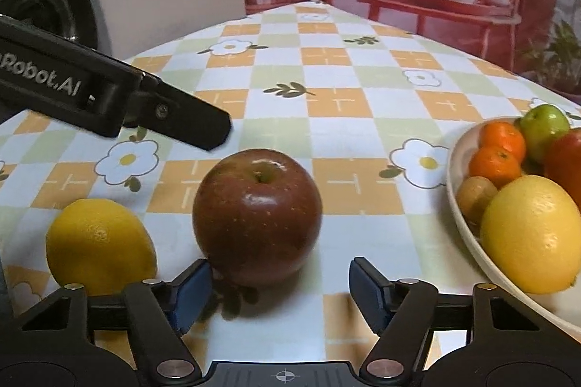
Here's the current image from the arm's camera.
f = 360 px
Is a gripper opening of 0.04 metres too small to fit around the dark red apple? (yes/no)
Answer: yes
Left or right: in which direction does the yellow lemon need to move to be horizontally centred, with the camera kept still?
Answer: right
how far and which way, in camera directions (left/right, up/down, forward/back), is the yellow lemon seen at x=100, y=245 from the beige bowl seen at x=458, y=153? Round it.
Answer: 0.20 metres left, 0.05 metres down and 0.07 metres back
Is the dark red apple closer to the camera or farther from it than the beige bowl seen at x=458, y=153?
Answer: closer
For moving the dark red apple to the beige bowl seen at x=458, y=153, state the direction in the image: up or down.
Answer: up
